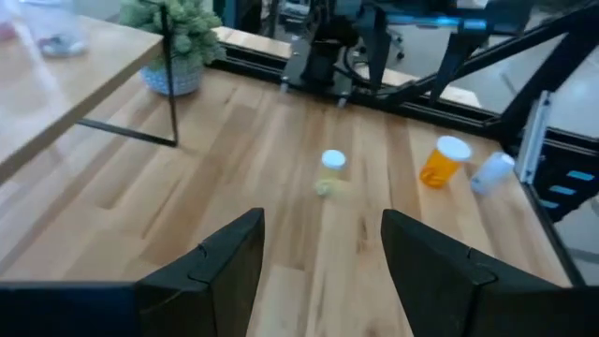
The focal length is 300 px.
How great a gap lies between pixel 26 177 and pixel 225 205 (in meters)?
0.21

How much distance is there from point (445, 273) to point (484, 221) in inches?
15.84

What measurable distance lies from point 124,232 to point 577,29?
62.8 centimetres

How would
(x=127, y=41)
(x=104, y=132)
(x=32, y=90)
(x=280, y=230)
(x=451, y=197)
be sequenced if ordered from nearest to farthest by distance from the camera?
(x=32, y=90)
(x=127, y=41)
(x=280, y=230)
(x=104, y=132)
(x=451, y=197)

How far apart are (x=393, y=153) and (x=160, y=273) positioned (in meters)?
0.45

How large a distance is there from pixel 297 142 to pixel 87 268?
289mm

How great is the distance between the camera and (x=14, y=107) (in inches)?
7.74

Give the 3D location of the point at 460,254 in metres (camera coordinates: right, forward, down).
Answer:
(0.038, 0.072, 0.020)

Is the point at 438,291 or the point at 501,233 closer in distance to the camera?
the point at 438,291

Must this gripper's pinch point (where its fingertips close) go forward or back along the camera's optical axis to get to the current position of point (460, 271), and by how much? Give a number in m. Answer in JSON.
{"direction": "back", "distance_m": 0.045}

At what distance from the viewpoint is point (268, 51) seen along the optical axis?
61.9cm

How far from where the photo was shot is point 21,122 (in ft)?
0.62

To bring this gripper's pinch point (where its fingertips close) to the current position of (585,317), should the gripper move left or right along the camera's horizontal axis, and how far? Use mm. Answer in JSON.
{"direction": "right", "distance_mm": 28}

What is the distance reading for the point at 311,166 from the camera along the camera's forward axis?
41.9 cm

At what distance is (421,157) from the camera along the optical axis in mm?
480

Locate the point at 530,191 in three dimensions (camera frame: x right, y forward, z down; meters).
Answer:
(0.359, 0.471, 0.032)

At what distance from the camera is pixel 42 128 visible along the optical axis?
18.9cm

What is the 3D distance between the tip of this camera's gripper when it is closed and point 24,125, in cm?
20.5

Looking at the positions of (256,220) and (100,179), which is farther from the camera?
(100,179)

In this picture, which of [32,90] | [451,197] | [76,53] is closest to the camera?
[32,90]

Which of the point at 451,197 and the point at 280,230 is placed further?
the point at 451,197

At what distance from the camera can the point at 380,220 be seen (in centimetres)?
37.5

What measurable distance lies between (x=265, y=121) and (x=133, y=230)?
0.24m

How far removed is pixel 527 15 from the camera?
275mm

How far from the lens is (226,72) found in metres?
0.55

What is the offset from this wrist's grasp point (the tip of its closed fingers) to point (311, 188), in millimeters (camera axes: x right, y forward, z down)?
(2, 281, 3)

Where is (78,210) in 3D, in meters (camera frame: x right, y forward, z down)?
(-0.230, 0.309, 0.040)
